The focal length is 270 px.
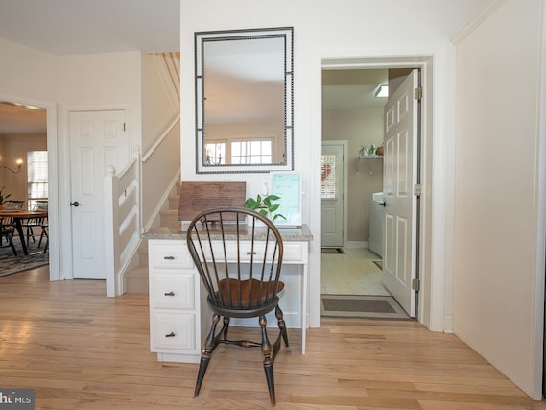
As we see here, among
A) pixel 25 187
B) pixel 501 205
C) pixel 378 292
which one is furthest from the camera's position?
pixel 25 187

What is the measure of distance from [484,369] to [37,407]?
2348mm

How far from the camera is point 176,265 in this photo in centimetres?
157

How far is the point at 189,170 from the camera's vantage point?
2129 millimetres

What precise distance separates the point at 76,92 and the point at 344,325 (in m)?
3.85

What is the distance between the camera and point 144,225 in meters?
3.20

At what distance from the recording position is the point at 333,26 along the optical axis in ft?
6.56

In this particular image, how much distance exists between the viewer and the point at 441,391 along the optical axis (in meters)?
1.38

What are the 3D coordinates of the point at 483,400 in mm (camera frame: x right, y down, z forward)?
(1027, 956, 1315)

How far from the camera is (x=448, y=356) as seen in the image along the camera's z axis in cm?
169

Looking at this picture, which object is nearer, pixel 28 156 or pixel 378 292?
pixel 378 292

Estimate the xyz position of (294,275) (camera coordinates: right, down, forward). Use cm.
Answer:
(16, 53, 206)

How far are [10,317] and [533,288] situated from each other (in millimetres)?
3620

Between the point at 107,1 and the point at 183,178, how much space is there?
1.69m

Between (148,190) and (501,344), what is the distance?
3.44 metres

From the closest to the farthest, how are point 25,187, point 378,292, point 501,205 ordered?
point 501,205 < point 378,292 < point 25,187

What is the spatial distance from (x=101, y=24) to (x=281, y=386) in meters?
3.43

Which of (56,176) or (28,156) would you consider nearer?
(56,176)

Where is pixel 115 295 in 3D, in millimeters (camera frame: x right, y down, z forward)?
(-1576, 903, 2732)

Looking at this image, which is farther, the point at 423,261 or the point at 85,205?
the point at 85,205

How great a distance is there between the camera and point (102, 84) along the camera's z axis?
3204mm

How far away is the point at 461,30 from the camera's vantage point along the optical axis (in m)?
1.82

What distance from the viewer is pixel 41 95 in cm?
317
